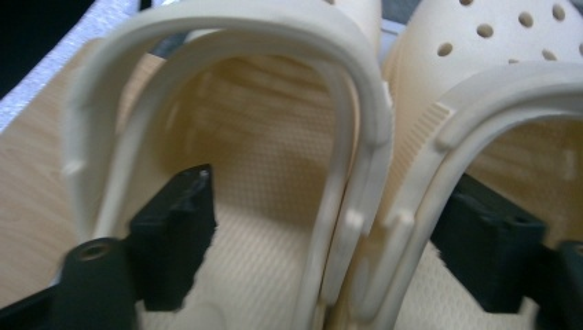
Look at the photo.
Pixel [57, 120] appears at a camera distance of 387mm.
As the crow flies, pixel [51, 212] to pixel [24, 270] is 64mm.
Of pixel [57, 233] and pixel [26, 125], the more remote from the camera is pixel [26, 125].
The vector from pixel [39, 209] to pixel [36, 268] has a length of 68mm.
